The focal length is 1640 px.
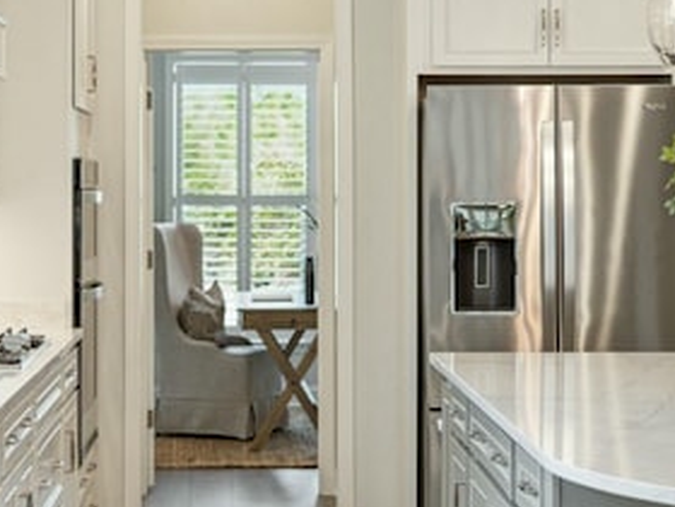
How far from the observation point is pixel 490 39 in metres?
5.94

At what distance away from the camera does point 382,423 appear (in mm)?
6467

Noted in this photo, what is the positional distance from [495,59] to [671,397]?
85.3 inches

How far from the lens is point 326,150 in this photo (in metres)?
7.21

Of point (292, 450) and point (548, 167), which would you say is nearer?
point (548, 167)

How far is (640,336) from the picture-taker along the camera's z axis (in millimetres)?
5821

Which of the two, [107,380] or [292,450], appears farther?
[292,450]

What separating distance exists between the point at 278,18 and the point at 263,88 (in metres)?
2.84

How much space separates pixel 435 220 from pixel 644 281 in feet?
2.52

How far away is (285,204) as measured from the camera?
10.4 m

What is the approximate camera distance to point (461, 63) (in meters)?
5.95

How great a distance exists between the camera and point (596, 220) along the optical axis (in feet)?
19.0

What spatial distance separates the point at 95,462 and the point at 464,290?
5.26 ft

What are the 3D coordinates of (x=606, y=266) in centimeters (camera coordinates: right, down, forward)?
(95, 5, 581)

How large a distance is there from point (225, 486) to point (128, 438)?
136cm

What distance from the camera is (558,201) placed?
579 centimetres

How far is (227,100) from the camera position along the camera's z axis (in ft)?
33.9

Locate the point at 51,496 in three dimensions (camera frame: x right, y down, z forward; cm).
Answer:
(-86, 73, 493)

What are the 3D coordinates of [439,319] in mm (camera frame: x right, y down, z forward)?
(363, 235, 5838)

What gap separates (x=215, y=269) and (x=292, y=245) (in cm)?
51
